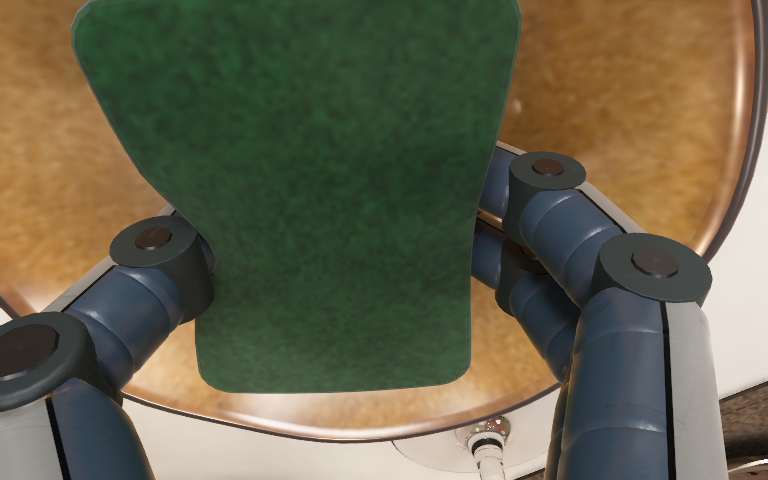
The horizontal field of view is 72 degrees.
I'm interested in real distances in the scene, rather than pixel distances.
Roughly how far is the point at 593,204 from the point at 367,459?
0.571 ft

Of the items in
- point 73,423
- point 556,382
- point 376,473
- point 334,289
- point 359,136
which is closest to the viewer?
point 73,423

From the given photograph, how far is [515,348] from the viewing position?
0.500 ft

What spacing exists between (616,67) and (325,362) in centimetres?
8.9

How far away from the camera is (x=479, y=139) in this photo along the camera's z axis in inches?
3.49

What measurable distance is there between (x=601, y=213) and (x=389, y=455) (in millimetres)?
171

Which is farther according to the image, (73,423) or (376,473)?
(376,473)

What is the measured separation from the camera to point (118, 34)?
73 millimetres

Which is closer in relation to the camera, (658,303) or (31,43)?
(658,303)

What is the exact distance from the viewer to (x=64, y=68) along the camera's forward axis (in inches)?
4.10

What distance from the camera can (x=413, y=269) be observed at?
10.6 cm

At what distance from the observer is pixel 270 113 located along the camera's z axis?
0.272 feet

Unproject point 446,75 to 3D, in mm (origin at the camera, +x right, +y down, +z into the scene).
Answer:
(10, -25, 80)

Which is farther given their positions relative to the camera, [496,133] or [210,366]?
[210,366]

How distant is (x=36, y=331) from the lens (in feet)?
0.254

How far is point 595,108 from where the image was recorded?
11.5 centimetres

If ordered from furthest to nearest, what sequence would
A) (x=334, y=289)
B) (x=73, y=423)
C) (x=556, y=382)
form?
(x=556, y=382)
(x=334, y=289)
(x=73, y=423)

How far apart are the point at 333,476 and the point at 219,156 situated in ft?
0.608

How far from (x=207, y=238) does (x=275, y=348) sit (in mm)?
32

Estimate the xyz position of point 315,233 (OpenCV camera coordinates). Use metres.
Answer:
(-0.013, -0.001, 0.099)

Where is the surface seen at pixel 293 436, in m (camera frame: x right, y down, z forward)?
(-0.028, 0.060, 0.162)

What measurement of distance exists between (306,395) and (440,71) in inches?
4.48

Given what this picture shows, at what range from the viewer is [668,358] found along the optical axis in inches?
2.37
